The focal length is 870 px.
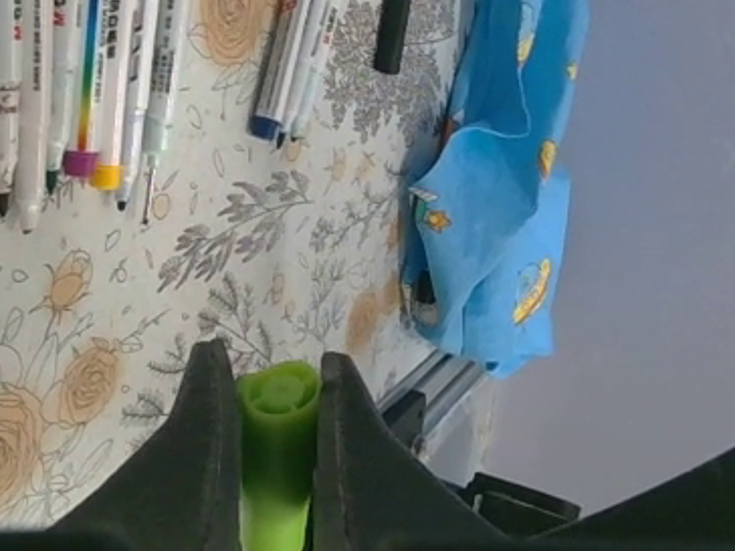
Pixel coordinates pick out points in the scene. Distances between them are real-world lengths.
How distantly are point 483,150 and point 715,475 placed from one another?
0.349 m

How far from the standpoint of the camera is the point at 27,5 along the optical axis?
0.692 ft

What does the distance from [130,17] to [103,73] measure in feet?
0.060

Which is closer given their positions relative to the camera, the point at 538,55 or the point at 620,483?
the point at 538,55

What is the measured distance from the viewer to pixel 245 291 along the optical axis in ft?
1.176

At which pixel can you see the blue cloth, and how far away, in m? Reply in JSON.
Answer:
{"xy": [501, 105], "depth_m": 0.518}

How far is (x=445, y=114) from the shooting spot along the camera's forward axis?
527 millimetres

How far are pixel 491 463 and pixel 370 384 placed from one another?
33.5cm

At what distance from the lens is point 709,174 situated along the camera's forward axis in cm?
66.2

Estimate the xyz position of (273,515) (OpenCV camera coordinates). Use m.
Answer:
(-0.014, 0.035, 0.126)

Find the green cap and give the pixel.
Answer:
(273, 438)

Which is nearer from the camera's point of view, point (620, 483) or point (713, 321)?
point (713, 321)

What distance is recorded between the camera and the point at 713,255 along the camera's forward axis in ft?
2.225

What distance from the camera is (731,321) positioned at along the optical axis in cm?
68.7

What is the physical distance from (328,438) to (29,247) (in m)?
0.170

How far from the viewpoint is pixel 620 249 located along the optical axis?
0.706 meters

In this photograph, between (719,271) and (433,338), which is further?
(719,271)

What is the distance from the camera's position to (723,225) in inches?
26.35

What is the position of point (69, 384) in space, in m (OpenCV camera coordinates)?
(-0.096, 0.035, 0.272)
